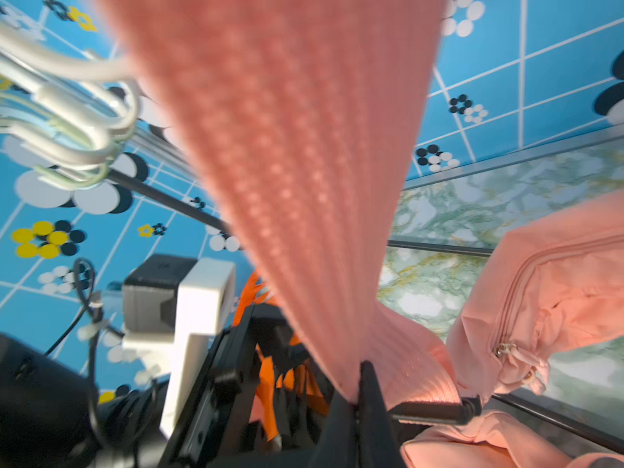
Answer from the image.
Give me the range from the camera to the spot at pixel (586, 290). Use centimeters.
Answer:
21.4 centimeters
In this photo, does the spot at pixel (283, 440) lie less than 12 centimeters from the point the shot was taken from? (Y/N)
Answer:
N
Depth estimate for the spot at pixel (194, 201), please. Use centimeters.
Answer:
84.4 centimeters
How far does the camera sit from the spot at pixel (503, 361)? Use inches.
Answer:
8.8 inches
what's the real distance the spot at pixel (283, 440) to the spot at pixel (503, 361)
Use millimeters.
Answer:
229 millimeters
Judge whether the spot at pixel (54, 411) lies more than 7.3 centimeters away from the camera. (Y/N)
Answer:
Y
